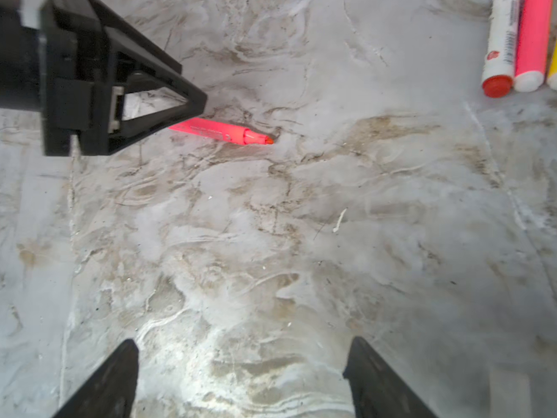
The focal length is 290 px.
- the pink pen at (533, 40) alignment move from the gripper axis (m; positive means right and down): [0.194, -0.086]
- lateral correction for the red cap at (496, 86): right
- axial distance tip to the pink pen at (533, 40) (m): 0.147
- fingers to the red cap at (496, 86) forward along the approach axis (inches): 5.3
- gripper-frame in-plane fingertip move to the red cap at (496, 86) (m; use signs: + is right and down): [0.171, -0.060]
